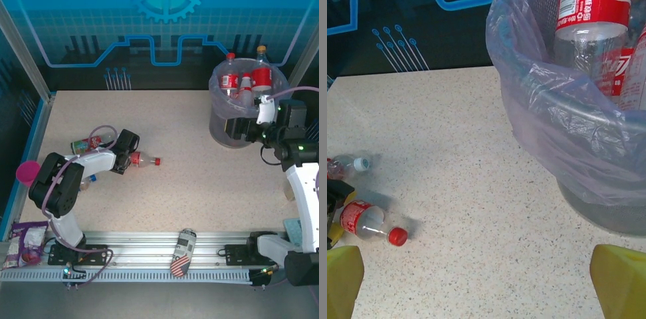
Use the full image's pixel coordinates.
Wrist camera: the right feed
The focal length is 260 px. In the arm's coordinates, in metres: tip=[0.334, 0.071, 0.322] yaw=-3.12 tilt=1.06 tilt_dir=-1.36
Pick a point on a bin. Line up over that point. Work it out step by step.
Bin: at (604, 153)
Spot straight below the gripper: (552, 309)
Error right in the image ≈ 0.061 m
Error up in the image ≈ 0.060 m
Image right, in the arm's axes = (cos(yaw), sin(yaw)) = (cos(-3.12), sin(-3.12)) = (-1.000, -0.022)
Image up, in the arm's axes = (-sin(yaw), cos(yaw)) = (0.022, -1.000)
Move = error right × image right + error up × image up = 0.061 × (-1.000, -0.022) + 0.060 × (0.022, -1.000) = (-0.060, -0.061) m
New position = tip + move = (0.334, 0.071) + (-0.060, -0.061) = (0.274, 0.010) m
Length of the move = √((-0.060)² + (-0.061)²) = 0.086 m
Lined up to begin with (within 0.02 m)? 0.086 ≥ 0.02, so no
